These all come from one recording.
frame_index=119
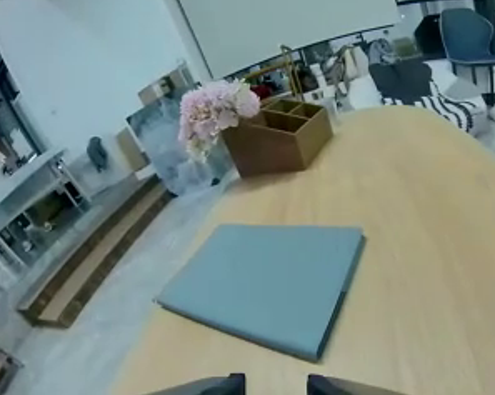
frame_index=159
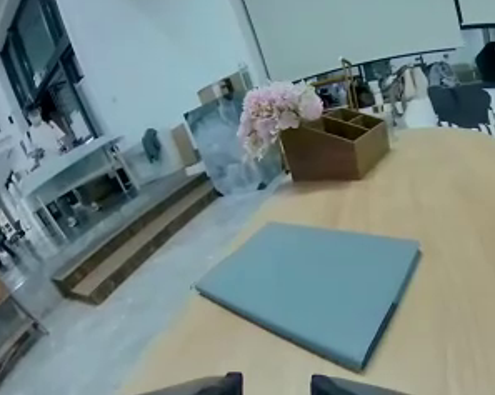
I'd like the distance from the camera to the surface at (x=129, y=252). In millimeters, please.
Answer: 1715 mm
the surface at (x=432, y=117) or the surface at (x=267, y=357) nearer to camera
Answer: the surface at (x=267, y=357)
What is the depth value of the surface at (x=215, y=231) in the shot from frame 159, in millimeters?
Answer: 1761 mm
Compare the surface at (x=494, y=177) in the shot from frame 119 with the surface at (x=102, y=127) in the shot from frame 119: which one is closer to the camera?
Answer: the surface at (x=494, y=177) in the shot from frame 119
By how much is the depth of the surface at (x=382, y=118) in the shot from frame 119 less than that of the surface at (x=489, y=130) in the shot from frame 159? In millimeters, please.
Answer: 599 mm
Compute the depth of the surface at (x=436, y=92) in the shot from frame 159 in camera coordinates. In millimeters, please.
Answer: 1551 mm
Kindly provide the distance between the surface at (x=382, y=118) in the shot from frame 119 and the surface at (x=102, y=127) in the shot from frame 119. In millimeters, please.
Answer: 3071 mm
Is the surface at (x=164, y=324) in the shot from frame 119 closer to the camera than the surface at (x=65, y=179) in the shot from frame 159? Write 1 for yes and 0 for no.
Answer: 1
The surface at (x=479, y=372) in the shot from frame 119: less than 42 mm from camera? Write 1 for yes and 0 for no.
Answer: 0
